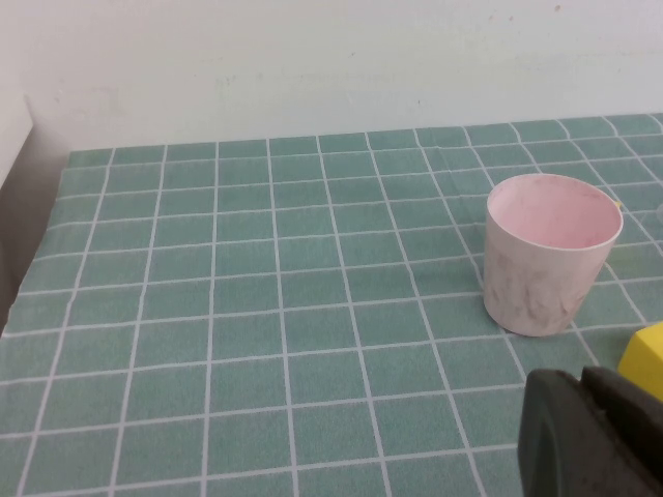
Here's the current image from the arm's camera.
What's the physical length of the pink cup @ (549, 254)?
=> Around 10.5 cm.
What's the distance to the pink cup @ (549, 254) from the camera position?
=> Around 36.9 cm.
